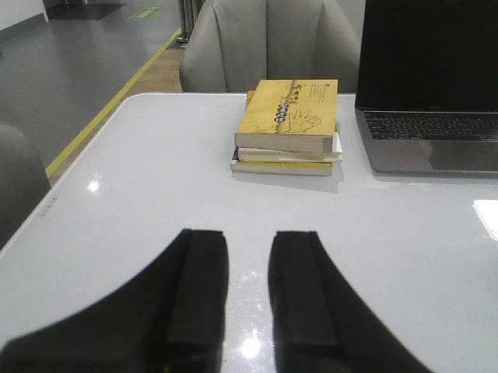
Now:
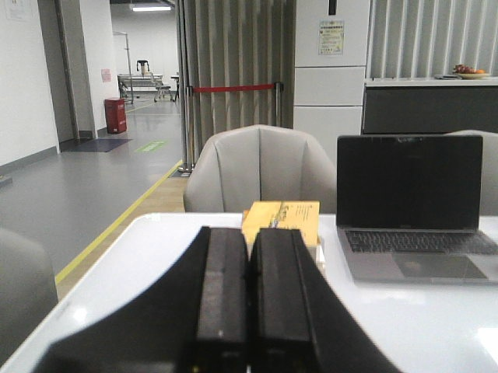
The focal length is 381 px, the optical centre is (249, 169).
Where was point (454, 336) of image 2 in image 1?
[487, 237]
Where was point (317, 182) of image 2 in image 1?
[335, 52]
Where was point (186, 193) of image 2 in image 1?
[182, 69]
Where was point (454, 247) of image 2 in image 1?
[490, 132]
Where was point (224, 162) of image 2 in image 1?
[225, 31]
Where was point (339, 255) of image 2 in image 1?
[357, 142]
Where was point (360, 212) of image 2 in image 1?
[385, 91]
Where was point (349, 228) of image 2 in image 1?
[370, 109]
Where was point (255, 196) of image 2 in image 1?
[261, 71]
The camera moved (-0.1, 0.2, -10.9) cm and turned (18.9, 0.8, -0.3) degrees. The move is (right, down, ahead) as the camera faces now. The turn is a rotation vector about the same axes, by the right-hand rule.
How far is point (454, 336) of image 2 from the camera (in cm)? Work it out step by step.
Match in image 1: (487, 237)
Lens distortion: small
With the camera's turn undone = (487, 237) rotated by (-18.9, -0.8, 0.3) degrees = (508, 380)
Shift in x = 508 − 454 = 54 px
Pixels from centre = 508 − 249 = 259 px
Depth = (focal length × move right − pixels from centre × move ahead) ÷ shift = (381 × (-0.1) − 259 × (-10.9)) ÷ 54 = (-38.1 − (-2823.1)) ÷ 54 = 2785 ÷ 54 = 51.6 cm
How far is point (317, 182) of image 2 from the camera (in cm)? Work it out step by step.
Match in image 1: (335, 52)
Lens distortion: small
With the camera's turn undone = (335, 52) rotated by (-18.9, -0.8, 0.3) degrees = (326, 182)
Shift in x = 326 − 317 = 9 px, too small to triangulate
Depth ≈ 114.7 cm
